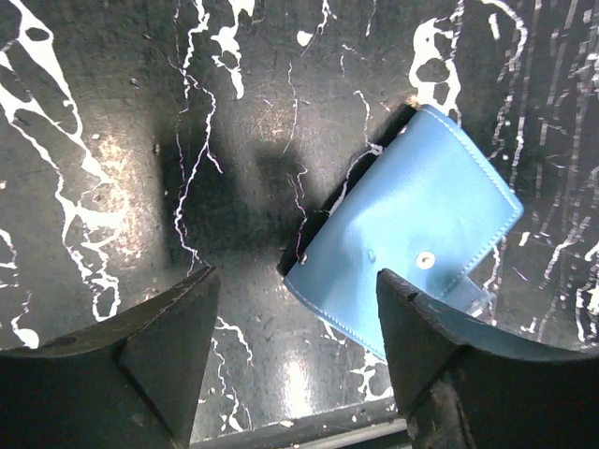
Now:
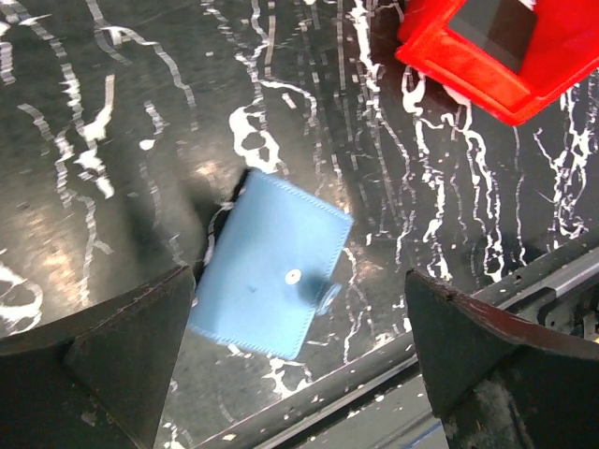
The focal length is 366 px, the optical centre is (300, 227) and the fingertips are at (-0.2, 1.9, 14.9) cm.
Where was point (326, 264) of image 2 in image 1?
[469, 257]
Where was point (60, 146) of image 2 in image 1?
[199, 10]
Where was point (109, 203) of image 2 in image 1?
[235, 106]
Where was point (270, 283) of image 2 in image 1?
[396, 260]
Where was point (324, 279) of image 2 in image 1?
[459, 275]
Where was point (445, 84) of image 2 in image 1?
out of view
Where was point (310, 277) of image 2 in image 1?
[446, 268]
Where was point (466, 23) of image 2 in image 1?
out of view
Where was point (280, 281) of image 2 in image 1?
[409, 261]
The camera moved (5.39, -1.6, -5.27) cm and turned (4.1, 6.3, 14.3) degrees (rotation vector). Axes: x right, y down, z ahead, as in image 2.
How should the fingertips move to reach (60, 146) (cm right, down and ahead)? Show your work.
Match in image 1: (199, 10)
Lens distortion: small
With the camera's turn undone = (199, 10) rotated by (-4.1, -6.3, -14.3) degrees = (111, 71)
Shift in y = 71 - 146 = -75 px
Pixels from centre = 71 - 227 = -156 px
Depth = (focal length * move down - pixels from centre * move ahead) / shift = (366 * (-1.6) - (-156) * (-5.27)) / (-75) = (-585.6 - 822.12) / (-75) = -1407.72 / (-75) = 18.8 cm
Right of the camera ~ -12.5 cm
Down from the camera ~ -4.2 cm
From the fingertips = (right, down, depth) - fingertips = (-12.5, -4.2, 18.8) - (-0.2, 1.9, 14.9) = (-12.3, -6.1, 3.9) cm
Would closing now pinch that exact spot? no
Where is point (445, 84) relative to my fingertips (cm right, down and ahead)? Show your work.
Match in image 1: out of view, so can't triangulate
Depth by eye ~ 25.0 cm
Right of the camera = (x - centre x) * depth / focal length = (445 - 300) * 25.0 / 366 = 9.9 cm
Down from the camera = (y - centre y) * depth / focal length = (84 - 227) * 25.0 / 366 = -9.8 cm
From the fingertips = (right, down, depth) - fingertips = (9.9, -9.8, 25.0) - (-0.2, 1.9, 14.9) = (10.1, -11.7, 10.1) cm
Would closing now pinch that exact spot? no
